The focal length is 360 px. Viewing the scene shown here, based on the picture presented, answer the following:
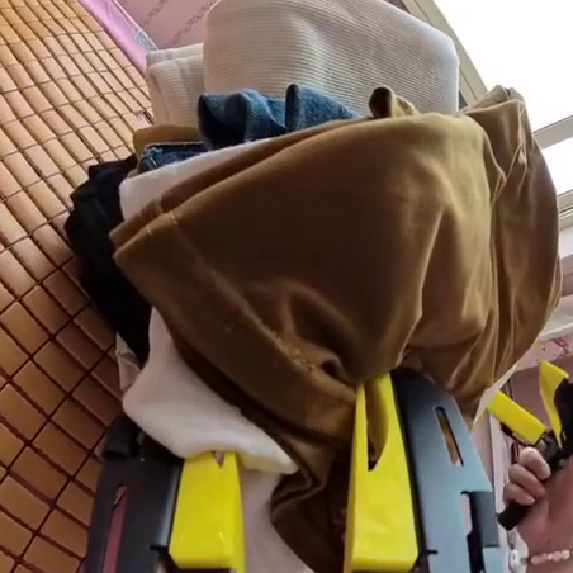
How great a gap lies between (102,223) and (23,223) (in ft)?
0.282

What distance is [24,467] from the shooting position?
0.590 feet

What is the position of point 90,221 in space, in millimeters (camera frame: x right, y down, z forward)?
(-147, -53, 247)

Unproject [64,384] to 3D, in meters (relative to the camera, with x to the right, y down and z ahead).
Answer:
(-0.166, 0.067, 0.229)

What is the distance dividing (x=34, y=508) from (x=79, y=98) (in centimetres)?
41.8

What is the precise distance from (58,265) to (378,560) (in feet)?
1.009

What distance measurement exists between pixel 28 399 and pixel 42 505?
0.073 m

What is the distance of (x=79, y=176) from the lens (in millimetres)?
319

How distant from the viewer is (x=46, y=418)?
0.207 metres

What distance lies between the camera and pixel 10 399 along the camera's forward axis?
194mm

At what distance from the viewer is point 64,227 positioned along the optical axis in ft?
0.872

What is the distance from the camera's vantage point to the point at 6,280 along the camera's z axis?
0.228 metres

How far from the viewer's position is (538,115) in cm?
99.1

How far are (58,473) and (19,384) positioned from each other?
0.067 meters

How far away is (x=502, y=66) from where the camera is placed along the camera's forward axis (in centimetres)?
94.2

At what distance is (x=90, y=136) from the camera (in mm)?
350

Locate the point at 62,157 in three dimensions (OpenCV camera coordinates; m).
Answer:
(-0.223, -0.135, 0.312)
